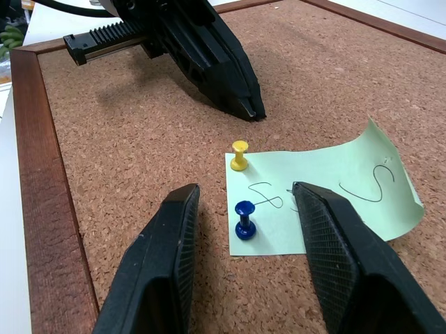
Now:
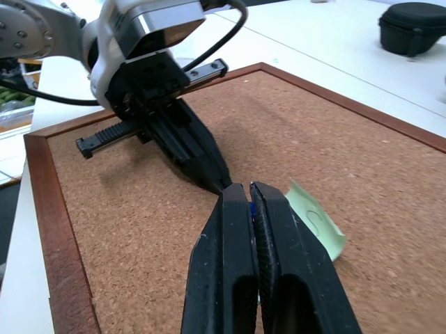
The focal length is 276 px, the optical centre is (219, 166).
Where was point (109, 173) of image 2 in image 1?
[108, 92]
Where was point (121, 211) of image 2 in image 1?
[121, 131]
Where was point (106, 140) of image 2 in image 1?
[103, 42]
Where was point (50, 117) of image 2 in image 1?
[44, 37]
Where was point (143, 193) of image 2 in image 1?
[149, 114]
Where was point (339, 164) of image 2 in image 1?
[397, 95]
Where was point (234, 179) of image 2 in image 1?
[264, 103]
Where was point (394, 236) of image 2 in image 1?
out of view
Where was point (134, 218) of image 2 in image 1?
[136, 140]
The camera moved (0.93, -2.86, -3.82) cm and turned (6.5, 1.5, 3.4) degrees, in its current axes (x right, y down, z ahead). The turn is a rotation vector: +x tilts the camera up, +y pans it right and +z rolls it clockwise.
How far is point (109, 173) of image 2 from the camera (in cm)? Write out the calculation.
Same point in image 1: (108, 92)
Lens distortion: small
Corrected for the turn = (108, 92) rotated by (-6.5, -1.5, -3.4) degrees = (99, 131)
Shift in y = 131 - 173 = -42 px
Pixels from centre = 131 - 166 = -35 px
Depth = (focal length * move down - pixels from centre * move ahead) / shift = (276 * (-2.86) - (-35) * (-3.82)) / (-42) = (-789.36 - 133.7) / (-42) = -923.06 / (-42) = 22.0 cm
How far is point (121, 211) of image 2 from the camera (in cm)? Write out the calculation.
Same point in image 1: (121, 131)
Lens distortion: small
Corrected for the turn = (121, 131) rotated by (-6.5, -1.5, -3.4) degrees = (112, 168)
Shift in y = 168 - 211 = -43 px
Pixels from centre = 168 - 166 = 2 px
Depth = (focal length * move down - pixels from centre * move ahead) / shift = (276 * (-2.86) - 2 * (-3.82)) / (-43) = (-789.36 - (-7.64)) / (-43) = -781.72 / (-43) = 18.2 cm
